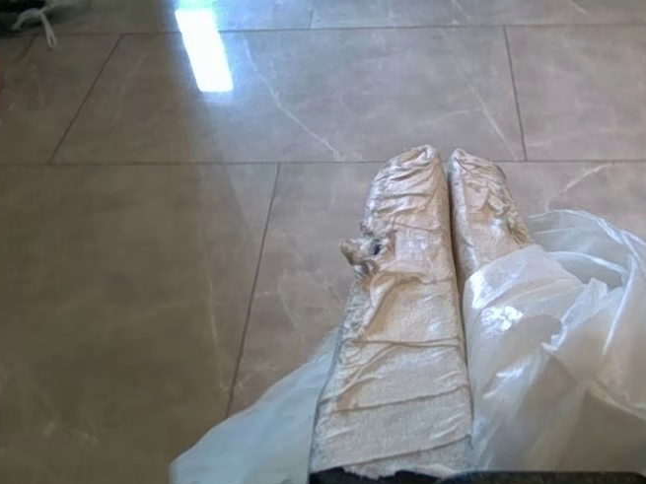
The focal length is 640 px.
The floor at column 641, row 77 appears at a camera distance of 1.154 m.
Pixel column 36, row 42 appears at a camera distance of 1.435 m.
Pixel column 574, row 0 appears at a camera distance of 1.351 m.
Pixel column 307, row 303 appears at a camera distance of 0.913 m.
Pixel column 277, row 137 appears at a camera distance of 1.150 m.
